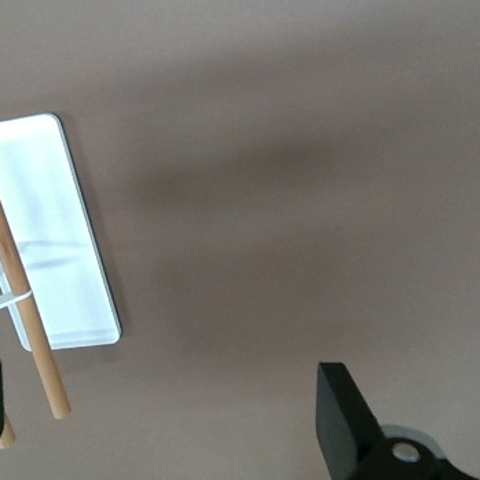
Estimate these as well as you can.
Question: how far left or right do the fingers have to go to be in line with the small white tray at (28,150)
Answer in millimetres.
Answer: Left: 141 mm.

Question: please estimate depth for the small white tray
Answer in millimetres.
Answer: Around 479 mm.

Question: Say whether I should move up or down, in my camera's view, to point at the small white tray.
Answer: Up.

